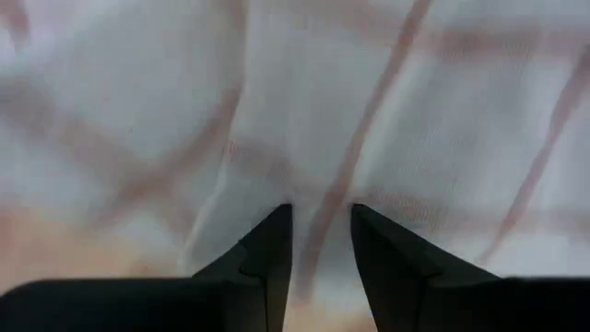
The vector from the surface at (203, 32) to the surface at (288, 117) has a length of 3.9 centimeters.
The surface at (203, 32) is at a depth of 9.7 centimeters.
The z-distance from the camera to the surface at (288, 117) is 10.5 centimeters.
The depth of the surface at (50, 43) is 9.6 centimeters.
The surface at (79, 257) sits 12.0 centimeters from the camera.
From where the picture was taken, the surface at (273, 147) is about 10.8 centimeters away.
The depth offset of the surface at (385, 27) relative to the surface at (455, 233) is -2.3 centimeters.
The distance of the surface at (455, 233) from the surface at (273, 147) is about 8.2 centimeters.
